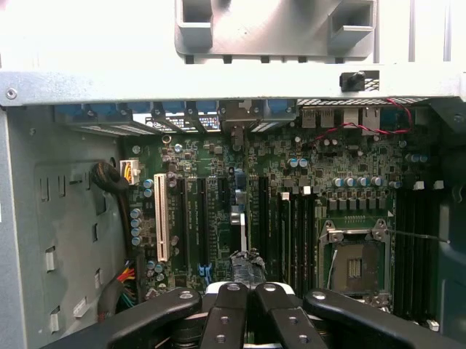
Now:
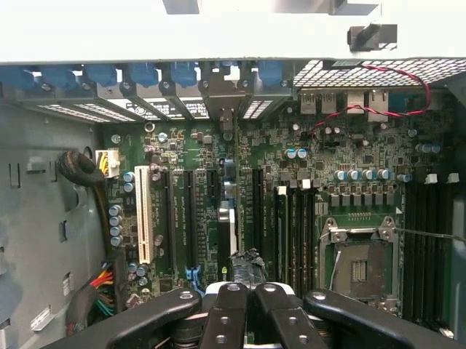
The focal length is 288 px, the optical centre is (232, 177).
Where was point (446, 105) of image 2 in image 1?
[433, 119]
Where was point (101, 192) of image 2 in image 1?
[124, 197]
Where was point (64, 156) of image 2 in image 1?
[96, 167]
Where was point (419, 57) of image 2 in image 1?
[396, 96]
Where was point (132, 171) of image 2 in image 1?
[151, 178]
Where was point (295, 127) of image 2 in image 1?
[297, 139]
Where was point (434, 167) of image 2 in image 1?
[422, 175]
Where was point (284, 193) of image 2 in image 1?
[287, 199]
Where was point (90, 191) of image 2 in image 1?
[115, 197]
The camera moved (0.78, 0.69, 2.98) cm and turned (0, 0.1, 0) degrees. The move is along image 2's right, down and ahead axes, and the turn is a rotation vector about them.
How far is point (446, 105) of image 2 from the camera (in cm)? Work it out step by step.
Match in image 1: (433, 119)
Lens distortion: small
Without the rotation = (433, 119) rotated by (0, -0.1, 0) degrees = (432, 119)
Shift in x = 432 - 446 = -14 px
Pixels from centre = 432 - 232 = 200 px
Depth = (focal length * move right - pixels from centre * move ahead) / shift = (288 * 0.78 - 200 * 2.98) / (-14) = (224.64 - 596) / (-14) = -371.36 / (-14) = 26.5 cm
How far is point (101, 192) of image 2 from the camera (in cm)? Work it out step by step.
Match in image 1: (124, 197)
Lens distortion: small
Without the rotation = (124, 197) rotated by (0, -0.1, 0) degrees = (123, 197)
Shift in x = 123 - 101 = 22 px
Pixels from centre = 123 - 232 = -109 px
Depth = (focal length * move right - pixels from centre * move ahead) / shift = (288 * 0.78 - (-109) * 2.98) / 22 = (224.64 - (-324.82)) / 22 = 549.46 / 22 = 25.0 cm
